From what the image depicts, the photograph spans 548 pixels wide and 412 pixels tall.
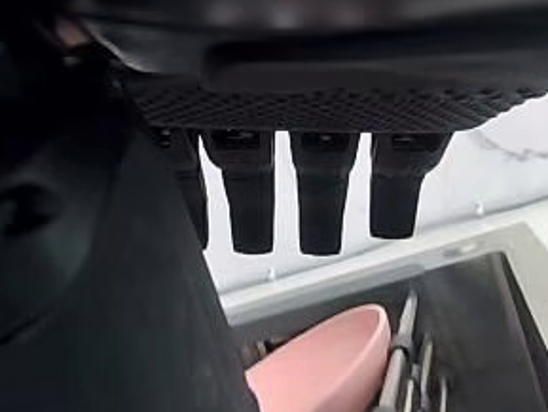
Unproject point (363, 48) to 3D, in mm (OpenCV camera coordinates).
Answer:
(10, -17, 61)

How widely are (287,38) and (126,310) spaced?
0.034m

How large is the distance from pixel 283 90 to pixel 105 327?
0.034 meters

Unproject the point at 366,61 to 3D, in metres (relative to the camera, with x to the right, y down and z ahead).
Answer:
(0.011, -0.016, 0.063)

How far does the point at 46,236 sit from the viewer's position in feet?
0.185

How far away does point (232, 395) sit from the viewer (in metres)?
0.081

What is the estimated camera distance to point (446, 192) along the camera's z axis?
0.531m

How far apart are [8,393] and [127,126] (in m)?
0.029

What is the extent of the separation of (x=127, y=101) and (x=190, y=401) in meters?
0.037

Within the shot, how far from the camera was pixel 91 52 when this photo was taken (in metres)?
0.061

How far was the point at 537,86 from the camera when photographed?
69 millimetres

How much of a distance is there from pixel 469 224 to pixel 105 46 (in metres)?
0.518

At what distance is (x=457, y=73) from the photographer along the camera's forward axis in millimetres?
66

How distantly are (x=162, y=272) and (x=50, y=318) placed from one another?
1.4 cm

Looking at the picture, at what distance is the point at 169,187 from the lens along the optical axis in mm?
72

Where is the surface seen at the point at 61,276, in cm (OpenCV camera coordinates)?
(-2.1, 0.7, 5.8)

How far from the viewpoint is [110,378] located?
6.3 cm

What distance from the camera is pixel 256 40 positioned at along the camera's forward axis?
60 mm
